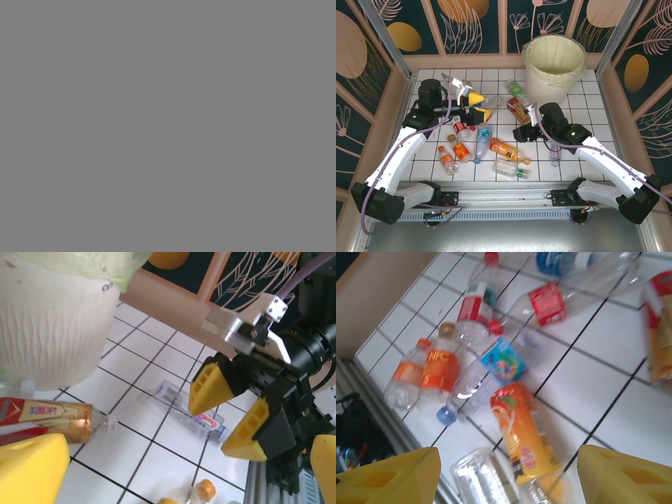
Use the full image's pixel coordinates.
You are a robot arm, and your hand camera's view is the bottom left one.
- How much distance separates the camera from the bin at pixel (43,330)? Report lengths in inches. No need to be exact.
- From where the picture was taken, the bin at pixel (43,330) is about 15 inches away.
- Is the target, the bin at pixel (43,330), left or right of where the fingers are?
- In this image, the bin at pixel (43,330) sits on the gripper's left.
